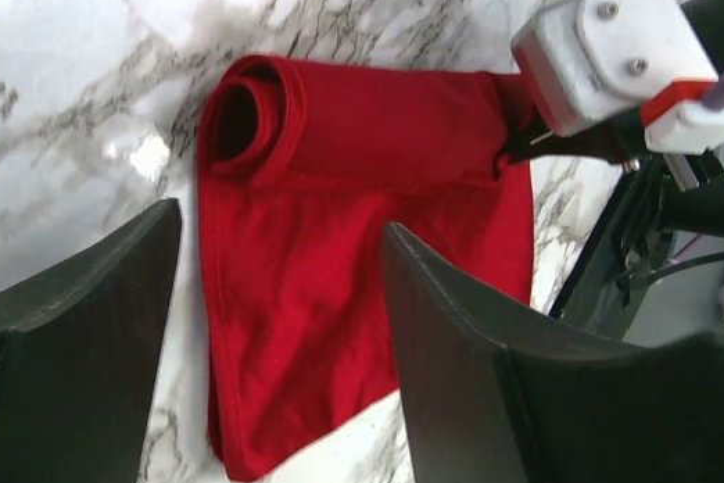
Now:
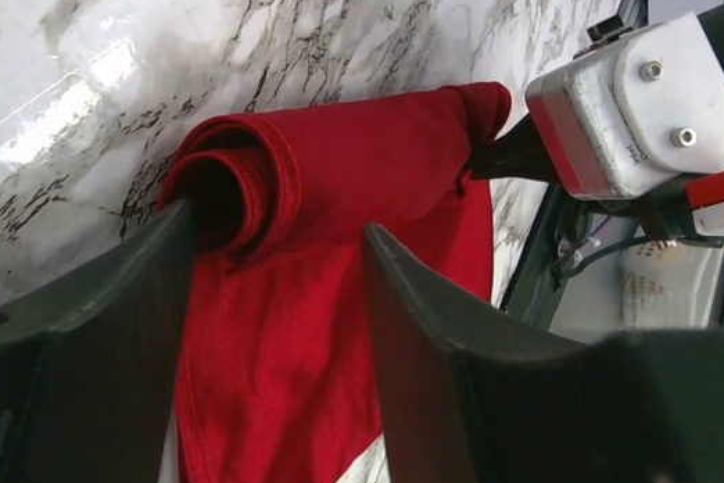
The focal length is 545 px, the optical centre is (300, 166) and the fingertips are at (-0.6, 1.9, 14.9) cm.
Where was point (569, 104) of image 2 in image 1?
[536, 42]
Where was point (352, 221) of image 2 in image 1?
[368, 165]
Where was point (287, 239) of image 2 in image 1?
[297, 162]
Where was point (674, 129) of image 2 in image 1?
[629, 60]
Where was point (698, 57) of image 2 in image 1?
[657, 4]
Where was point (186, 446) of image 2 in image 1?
[213, 330]
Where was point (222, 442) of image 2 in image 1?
[245, 338]
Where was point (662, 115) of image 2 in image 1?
[618, 48]
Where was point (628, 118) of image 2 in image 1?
[588, 51]
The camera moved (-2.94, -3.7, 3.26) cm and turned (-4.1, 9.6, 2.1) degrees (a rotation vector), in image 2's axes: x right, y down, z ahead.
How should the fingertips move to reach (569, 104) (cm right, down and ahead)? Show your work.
Same point in image 1: (536, 42)
Lens distortion: small
Without the rotation = (536, 42) rotated by (4.1, -9.6, -2.1) degrees = (432, 2)
Shift in x = 432 - 569 = -137 px
Pixels from centre = 432 - 300 = 132 px
Depth = (focal length * move right - pixels from centre * move ahead) / shift = (545 * (-2.94) - 132 * 3.26) / (-137) = (-1602.3 - 430.32) / (-137) = -2032.62 / (-137) = 14.8 cm
Right of the camera = (x - centre x) * depth / focal length = (569 - 300) * 14.8 / 545 = 7.3 cm
Down from the camera = (y - centre y) * depth / focal length = (104 - 166) * 14.8 / 545 = -1.7 cm
From the fingertips = (right, down, depth) - fingertips = (7.3, -1.7, 14.8) - (-0.6, 1.9, 14.9) = (7.9, -3.6, -0.1) cm
Would the fingertips close on that exact spot? no
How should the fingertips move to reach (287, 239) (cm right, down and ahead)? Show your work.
Same point in image 1: (297, 162)
Lens distortion: small
Without the rotation = (297, 162) rotated by (4.1, -9.6, -2.1) degrees = (204, 124)
Shift in y = 124 - 239 = -115 px
Pixels from centre = 124 - 166 = -42 px
Depth = (focal length * move down - pixels from centre * move ahead) / shift = (545 * (-3.7) - (-42) * 3.26) / (-115) = (-2016.5 - (-136.92)) / (-115) = -1879.58 / (-115) = 16.3 cm
Right of the camera = (x - centre x) * depth / focal length = (287 - 300) * 16.3 / 545 = -0.4 cm
Down from the camera = (y - centre y) * depth / focal length = (239 - 166) * 16.3 / 545 = 2.2 cm
From the fingertips = (right, down, depth) - fingertips = (-0.4, 2.2, 16.3) - (-0.6, 1.9, 14.9) = (0.2, 0.3, 1.4) cm
Would the fingertips close on that exact spot? maybe
